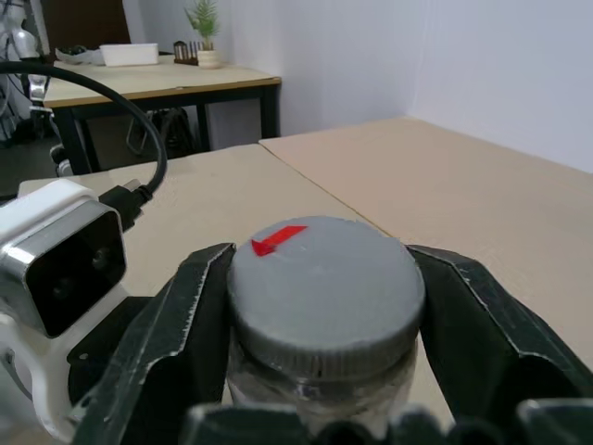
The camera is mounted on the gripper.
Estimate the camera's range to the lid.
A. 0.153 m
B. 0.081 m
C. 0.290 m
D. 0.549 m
B
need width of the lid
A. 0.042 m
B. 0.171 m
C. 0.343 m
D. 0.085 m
A
